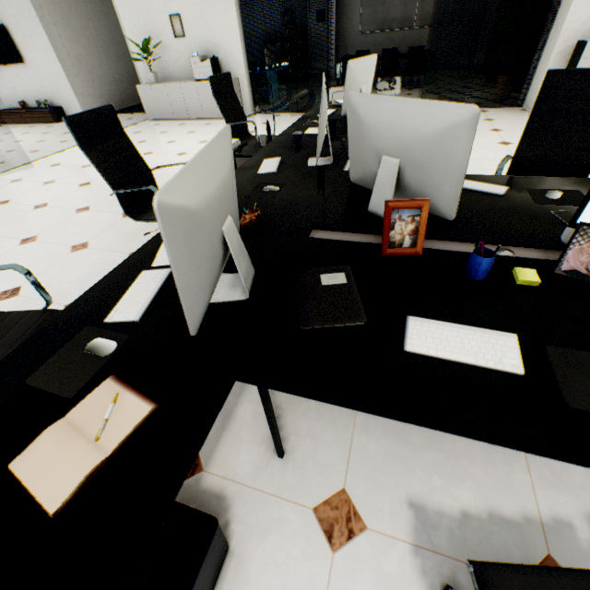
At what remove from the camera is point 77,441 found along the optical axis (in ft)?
2.43

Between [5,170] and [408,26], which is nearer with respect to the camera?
[5,170]

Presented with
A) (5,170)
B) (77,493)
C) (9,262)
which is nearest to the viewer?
(77,493)

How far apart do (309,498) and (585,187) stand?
212cm

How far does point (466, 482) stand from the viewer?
1.26m

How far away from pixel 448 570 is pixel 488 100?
28.9 feet

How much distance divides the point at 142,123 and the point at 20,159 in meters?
3.06

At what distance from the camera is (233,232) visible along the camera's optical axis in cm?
103

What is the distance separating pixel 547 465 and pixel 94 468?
67.4 inches

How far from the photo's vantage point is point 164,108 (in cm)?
760

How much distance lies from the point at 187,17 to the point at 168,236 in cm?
878

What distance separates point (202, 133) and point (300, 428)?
685 cm

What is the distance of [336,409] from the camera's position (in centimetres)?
155

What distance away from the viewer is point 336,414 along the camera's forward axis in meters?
1.53

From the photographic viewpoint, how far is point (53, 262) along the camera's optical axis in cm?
288

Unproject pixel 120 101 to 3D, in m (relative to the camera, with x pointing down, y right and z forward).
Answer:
(-6.47, -5.85, 9.88)

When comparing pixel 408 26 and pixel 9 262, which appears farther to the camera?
pixel 408 26

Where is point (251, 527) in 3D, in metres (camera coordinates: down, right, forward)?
(0.95, -0.18, 1.20)

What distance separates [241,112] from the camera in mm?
3992

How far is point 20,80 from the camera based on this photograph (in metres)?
8.74

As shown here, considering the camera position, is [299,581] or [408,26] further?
[408,26]

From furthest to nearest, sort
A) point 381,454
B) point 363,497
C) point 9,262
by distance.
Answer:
point 9,262
point 381,454
point 363,497

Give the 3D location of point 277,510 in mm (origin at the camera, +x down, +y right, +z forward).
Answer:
(904, -72, 1238)
